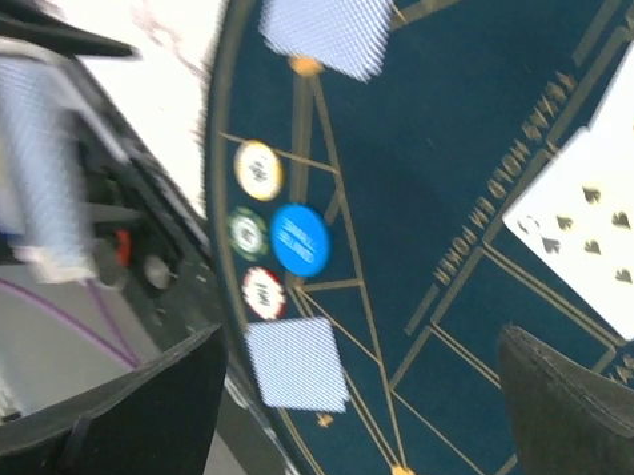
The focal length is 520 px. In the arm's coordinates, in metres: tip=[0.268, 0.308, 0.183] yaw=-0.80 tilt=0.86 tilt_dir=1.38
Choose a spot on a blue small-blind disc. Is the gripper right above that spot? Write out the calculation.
Blue small-blind disc: pixel (299, 229)
Spot straight below the gripper: (537, 254)
Gap right in the picture ≈ -0.166 m
Gap up in the picture ≈ 0.005 m
Picture right, in the arm's axes = (cos(yaw), sin(yaw)) = (cos(-0.80), sin(-0.80)) = (0.697, -0.717)
Picture up, in the arm's axes = (-sin(yaw), cos(yaw)) = (0.717, 0.697)
Move = gap right × picture right + gap up × picture up = -0.166 × (0.697, -0.717) + 0.005 × (0.717, 0.697) = (-0.112, 0.123) m
Goal = tip + move = (0.268, 0.308) + (-0.112, 0.123) = (0.156, 0.431) m
Length of the move = √((-0.112)² + 0.123²) = 0.166 m
Lined up (within 0.02 m)? 0.166 ≥ 0.02, so no
